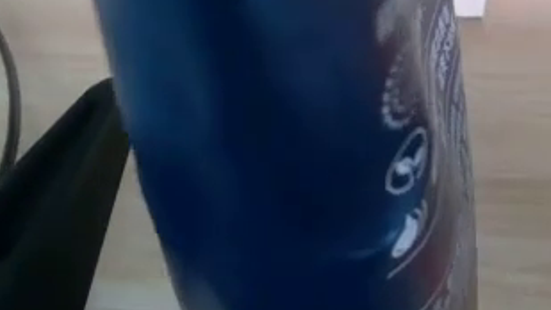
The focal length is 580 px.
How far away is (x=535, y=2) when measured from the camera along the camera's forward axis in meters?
0.31

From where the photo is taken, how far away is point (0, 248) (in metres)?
0.08

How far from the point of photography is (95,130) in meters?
0.10

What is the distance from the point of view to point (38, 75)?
310 mm

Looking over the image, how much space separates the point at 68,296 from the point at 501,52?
0.25 m

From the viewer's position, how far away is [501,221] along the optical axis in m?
0.21

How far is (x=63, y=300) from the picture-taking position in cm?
9.0

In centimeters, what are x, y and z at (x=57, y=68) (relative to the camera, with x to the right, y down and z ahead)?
(-11.2, -4.5, 31.1)

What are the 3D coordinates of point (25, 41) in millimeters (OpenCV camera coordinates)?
(-138, -64, 334)

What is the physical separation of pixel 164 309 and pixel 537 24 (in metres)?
0.23

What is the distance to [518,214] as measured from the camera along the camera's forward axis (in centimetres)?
20.9

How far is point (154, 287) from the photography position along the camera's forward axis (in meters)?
0.20

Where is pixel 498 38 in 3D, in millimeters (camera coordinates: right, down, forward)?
(116, -60, 291)

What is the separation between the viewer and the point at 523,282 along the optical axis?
18.9cm
